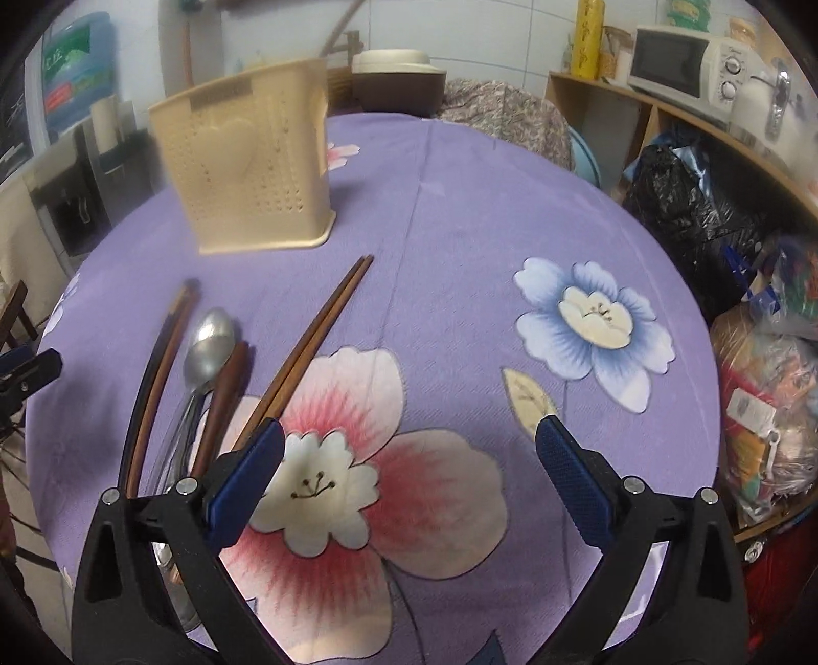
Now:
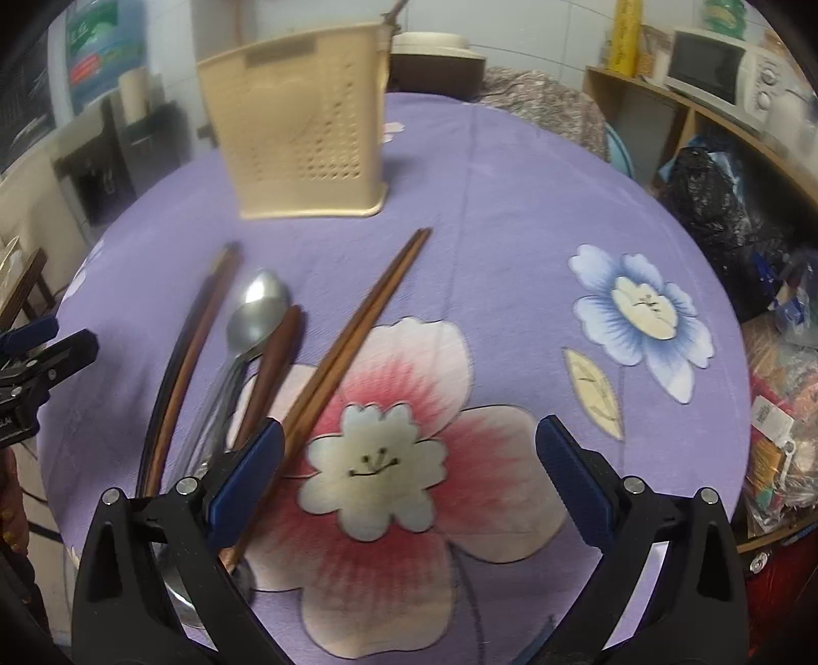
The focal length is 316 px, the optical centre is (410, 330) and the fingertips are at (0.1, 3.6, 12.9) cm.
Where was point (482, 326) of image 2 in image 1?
[419, 351]
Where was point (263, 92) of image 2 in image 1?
[208, 134]
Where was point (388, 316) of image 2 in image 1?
[327, 347]
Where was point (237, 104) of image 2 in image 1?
[186, 146]
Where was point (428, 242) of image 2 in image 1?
[369, 270]
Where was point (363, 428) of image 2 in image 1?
[302, 454]
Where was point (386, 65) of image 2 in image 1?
[326, 97]
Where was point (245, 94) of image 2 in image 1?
[192, 136]
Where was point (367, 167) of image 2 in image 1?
[309, 200]
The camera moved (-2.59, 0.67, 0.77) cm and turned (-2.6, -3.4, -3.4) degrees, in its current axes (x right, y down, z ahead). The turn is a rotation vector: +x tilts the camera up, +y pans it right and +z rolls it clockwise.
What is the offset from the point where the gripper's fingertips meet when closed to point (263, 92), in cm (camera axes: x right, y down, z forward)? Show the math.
Match in image 1: (208, 134)
Lens distortion: too large to triangulate
Estimated depth ≈ 15.4 cm
Right of the camera ≈ -10.2 cm
Down from the camera ≈ -16.4 cm
Offset = (right, down, depth) − fingertips = (-10.2, -16.4, 15.4) − (0.1, 3.6, 12.9) = (-10.3, -20.0, 2.5) cm
Would the fingertips close on that exact spot? no
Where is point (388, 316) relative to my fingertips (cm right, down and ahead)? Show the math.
Match in image 1: (327, 347)
Lens distortion: small
Corrected for the turn = (327, 347) rotated by (2.6, 3.4, 3.4) degrees = (346, 328)
Shift in x = 346 − 388 = -42 px
Pixels from centre = 346 − 410 = -64 px
Depth = (focal length × move right − pixels from centre × move ahead) / shift = (316 × (-2.59) − (-64) × 0.77) / (-42) = (-818.44 − (-49.28)) / (-42) = -769.16 / (-42) = 18.3 cm
Right of the camera = (x − centre x) × depth / focal length = (388 − 410) × 18.3 / 316 = -1.3 cm
Down from the camera = (y − centre y) × depth / focal length = (316 − 330) × 18.3 / 316 = -0.8 cm
Offset = (right, down, depth) − fingertips = (-1.3, -0.8, 18.3) − (0.1, 3.6, 12.9) = (-1.4, -4.4, 5.4) cm
Would the fingertips close on that exact spot? no
